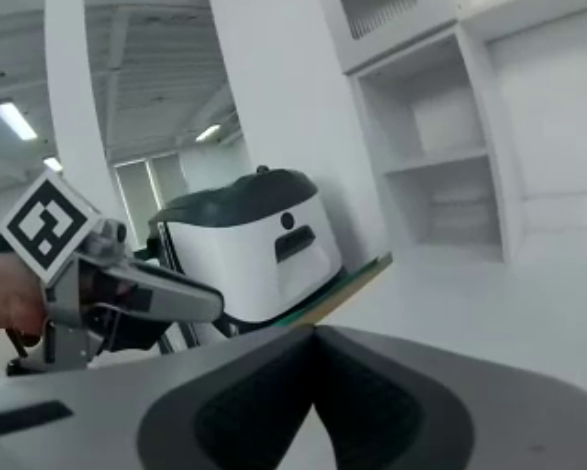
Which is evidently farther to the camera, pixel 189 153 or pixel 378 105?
pixel 189 153

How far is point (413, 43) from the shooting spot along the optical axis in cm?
45.0

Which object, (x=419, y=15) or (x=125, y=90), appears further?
(x=125, y=90)

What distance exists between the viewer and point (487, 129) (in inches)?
16.76

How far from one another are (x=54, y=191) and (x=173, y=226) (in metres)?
0.72

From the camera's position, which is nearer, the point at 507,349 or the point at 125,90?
the point at 507,349

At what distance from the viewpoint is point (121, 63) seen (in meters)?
2.12

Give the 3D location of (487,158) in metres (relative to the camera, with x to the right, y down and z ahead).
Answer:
(0.533, -0.194, 0.635)

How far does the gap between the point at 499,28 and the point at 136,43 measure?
2.84 meters

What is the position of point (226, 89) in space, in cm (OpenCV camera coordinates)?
(-106.2, -220.4, 379.8)

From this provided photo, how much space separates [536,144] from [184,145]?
6.60m

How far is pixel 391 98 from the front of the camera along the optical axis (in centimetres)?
67.8

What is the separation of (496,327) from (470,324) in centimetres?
4.2

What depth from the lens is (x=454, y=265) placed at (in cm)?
59.5

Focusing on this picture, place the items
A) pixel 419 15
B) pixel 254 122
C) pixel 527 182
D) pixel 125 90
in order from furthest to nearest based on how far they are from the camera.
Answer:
pixel 125 90 > pixel 254 122 > pixel 527 182 > pixel 419 15

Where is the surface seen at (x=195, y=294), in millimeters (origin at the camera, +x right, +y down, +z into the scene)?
(-84, 53, 235)

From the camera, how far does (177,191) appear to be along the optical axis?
6.23 m

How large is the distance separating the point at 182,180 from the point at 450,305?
263.11 inches

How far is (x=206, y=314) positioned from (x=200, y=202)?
25.34 inches

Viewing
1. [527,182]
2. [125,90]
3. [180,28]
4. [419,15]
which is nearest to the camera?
[419,15]

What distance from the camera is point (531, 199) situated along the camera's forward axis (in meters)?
0.57

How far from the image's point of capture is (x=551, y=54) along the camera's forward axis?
1.315 feet

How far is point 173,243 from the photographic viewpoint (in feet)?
2.91
